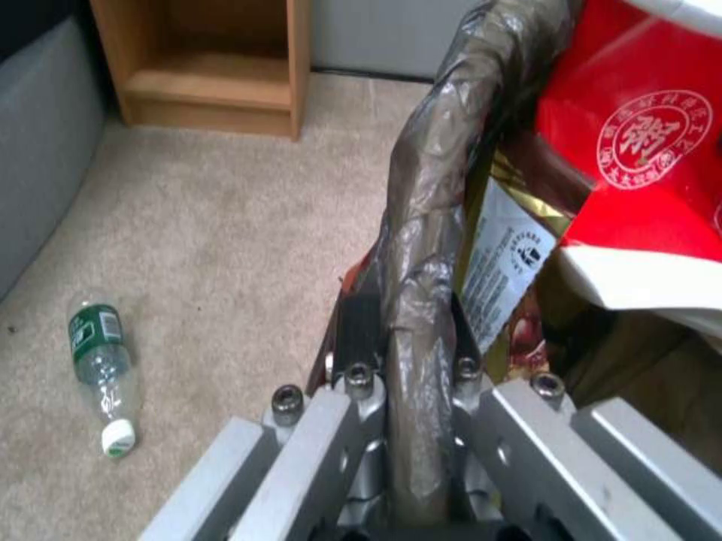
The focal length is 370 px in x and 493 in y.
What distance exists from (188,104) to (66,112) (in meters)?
0.259

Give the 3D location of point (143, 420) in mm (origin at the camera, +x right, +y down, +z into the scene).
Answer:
(-288, 143, 485)

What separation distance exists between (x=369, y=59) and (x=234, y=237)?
0.695 meters

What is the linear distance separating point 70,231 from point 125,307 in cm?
19.3

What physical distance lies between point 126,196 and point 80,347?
344 mm

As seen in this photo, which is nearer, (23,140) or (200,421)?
(200,421)

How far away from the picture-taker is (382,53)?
115.4 cm

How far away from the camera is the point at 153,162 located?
0.812 meters

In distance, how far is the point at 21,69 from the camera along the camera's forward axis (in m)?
0.586

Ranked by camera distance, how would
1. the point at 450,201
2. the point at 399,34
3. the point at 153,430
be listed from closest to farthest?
the point at 450,201 < the point at 153,430 < the point at 399,34

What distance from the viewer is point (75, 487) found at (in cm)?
43.0

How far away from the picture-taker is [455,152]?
0.390 feet

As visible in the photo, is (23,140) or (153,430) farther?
(23,140)

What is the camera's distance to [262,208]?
2.505 ft

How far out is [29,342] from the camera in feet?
1.738

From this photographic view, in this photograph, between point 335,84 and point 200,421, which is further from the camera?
point 335,84

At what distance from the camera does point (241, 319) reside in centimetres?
59.5

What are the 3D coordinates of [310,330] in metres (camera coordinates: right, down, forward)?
(-0.083, 0.066, 0.593)

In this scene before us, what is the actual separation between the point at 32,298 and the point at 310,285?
43.0 centimetres

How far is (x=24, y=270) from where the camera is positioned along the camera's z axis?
1.967ft

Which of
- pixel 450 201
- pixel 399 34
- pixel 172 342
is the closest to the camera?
pixel 450 201

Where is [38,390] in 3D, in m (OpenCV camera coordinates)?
(-0.433, 0.116, 0.492)

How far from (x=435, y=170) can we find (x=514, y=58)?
0.054m
